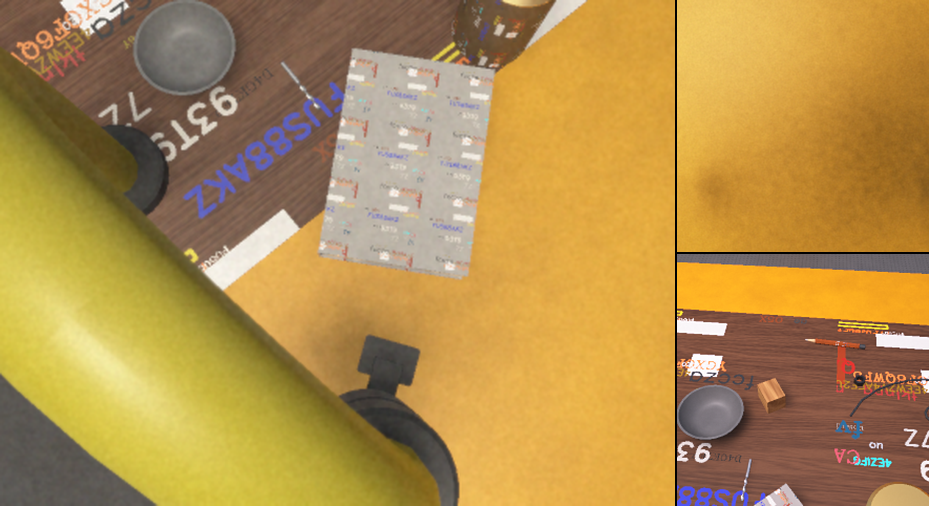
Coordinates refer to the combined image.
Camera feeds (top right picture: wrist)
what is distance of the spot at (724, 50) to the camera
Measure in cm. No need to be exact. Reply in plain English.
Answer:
12 centimetres, roughly.
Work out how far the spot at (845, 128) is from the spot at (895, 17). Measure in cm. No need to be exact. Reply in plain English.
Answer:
Around 4 centimetres, point to point.
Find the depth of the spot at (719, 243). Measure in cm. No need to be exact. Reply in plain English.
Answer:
Somewhere near 13 centimetres.
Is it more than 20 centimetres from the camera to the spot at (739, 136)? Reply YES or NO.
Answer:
NO
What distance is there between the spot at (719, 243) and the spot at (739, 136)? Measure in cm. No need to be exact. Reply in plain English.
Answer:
I'd say 5 centimetres.
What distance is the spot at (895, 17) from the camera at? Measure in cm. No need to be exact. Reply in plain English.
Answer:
Looks like 11 centimetres.
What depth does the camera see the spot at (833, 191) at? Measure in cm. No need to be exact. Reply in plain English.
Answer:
Maybe 13 centimetres.
